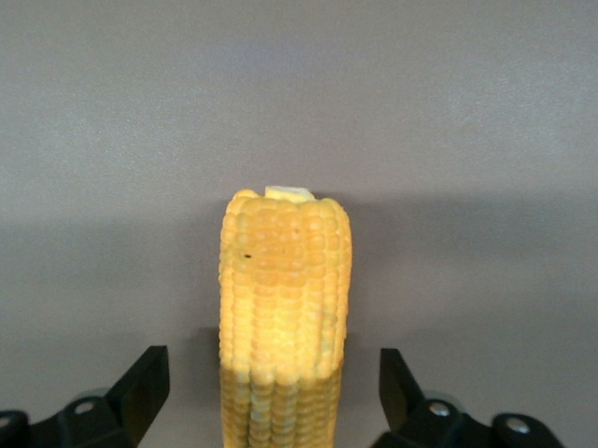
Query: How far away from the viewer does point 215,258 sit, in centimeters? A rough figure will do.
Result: Looks like 16 centimeters.
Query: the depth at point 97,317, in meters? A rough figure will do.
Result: Looks like 0.17 meters.
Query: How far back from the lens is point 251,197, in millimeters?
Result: It's about 130 millimeters away.
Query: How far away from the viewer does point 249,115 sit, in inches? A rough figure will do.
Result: That's 6 inches.
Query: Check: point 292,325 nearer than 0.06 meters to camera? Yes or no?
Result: no
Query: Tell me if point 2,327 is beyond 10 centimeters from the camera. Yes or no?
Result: yes
